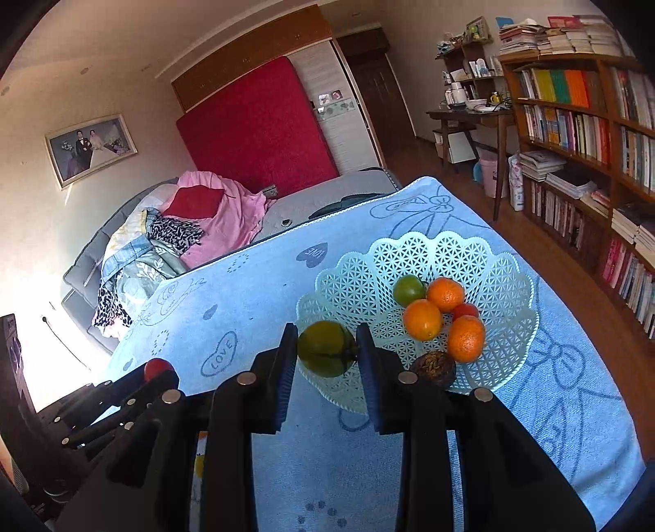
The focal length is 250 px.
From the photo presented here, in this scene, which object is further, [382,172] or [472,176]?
[472,176]

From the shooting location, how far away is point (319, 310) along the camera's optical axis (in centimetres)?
25.5

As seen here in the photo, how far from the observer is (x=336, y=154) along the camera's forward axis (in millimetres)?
3077

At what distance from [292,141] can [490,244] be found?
2.97m

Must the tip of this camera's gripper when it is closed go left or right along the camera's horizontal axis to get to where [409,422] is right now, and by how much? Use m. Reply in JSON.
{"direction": "right", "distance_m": 0.023}

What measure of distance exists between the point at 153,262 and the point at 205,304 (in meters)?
0.84

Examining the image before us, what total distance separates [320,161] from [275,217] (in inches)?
54.31

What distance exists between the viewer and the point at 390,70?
12.845 ft

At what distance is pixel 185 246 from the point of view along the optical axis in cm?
123.5

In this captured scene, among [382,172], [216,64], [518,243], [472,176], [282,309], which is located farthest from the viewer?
[216,64]

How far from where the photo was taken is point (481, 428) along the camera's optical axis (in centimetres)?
5.1

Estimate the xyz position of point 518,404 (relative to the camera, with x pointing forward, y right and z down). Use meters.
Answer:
(0.131, 0.151, 0.107)

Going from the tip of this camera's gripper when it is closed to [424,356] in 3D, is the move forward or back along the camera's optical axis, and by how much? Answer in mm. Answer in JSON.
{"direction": "forward", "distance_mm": 48}

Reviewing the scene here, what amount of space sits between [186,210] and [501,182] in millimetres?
2235

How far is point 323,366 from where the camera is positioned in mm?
113

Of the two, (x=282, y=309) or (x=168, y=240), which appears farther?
(x=168, y=240)

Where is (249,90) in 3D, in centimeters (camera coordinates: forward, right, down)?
(245.3, -92.5, -220.3)

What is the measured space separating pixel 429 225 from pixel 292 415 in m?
0.33

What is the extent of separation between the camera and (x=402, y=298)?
9.99 inches

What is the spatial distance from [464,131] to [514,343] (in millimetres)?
2814

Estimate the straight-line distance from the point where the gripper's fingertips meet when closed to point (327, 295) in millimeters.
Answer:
140

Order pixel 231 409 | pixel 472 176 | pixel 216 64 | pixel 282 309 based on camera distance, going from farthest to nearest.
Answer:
1. pixel 216 64
2. pixel 472 176
3. pixel 282 309
4. pixel 231 409

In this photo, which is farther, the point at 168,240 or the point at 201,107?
the point at 201,107

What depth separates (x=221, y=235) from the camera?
4.902ft

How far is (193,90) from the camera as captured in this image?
261.7 cm

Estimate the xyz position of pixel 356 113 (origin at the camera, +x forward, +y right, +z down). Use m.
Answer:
(2.859, 0.424, -2.037)

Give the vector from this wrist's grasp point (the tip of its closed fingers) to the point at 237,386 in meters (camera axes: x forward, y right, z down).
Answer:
(-0.056, -0.030, 0.002)
